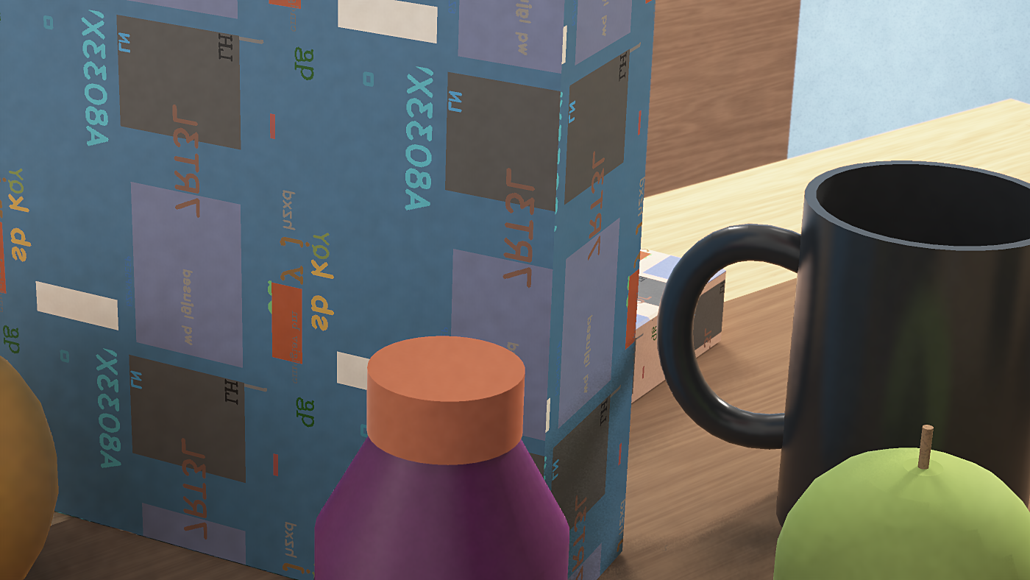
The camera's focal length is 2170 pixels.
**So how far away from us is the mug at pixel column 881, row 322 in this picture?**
21.5 inches

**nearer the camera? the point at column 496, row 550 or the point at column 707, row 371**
The point at column 496, row 550

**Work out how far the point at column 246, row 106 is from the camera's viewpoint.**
20.3 inches

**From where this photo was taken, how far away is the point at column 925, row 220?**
23.6 inches

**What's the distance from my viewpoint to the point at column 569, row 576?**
21.4 inches

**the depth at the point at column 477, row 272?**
19.8 inches

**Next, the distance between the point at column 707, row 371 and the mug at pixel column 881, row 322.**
5.8 inches

